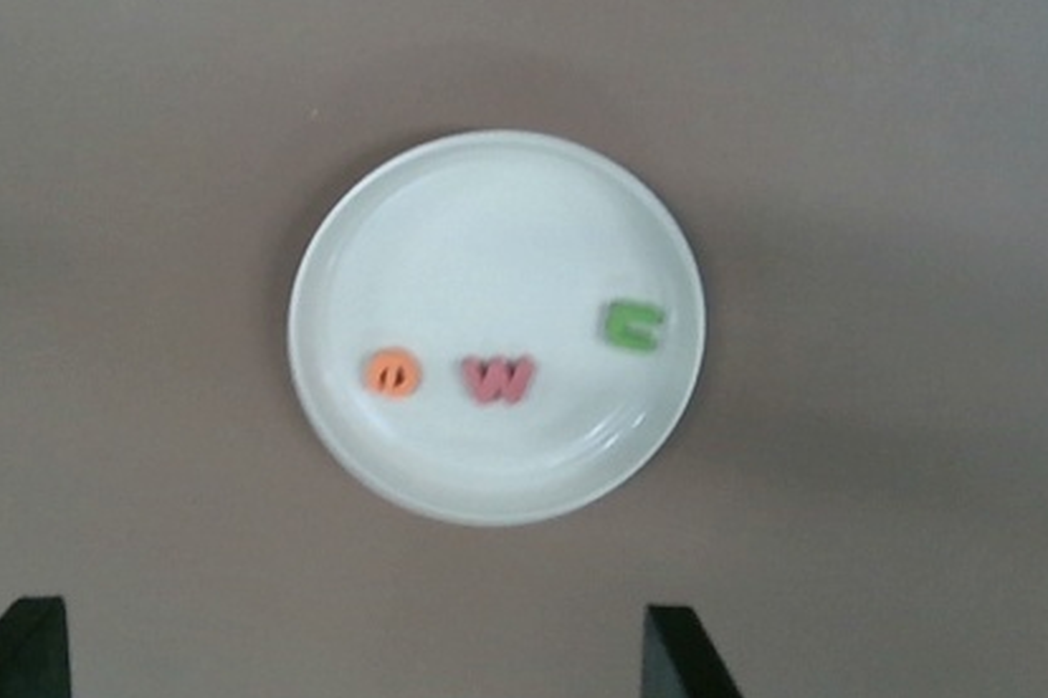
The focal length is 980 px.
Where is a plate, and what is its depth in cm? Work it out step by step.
Pixel: (499, 304)
Opposite edges: (289, 328), (704, 328)
Apparent size = 704 - 289 = 415 px
Actual size ≈ 19.9 cm
Distance = focal length * actual size / apparent size = 980 * 19.9 / 415 = 47.0 cm
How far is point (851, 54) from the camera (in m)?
0.451
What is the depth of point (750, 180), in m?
0.469
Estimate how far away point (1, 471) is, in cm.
52.8
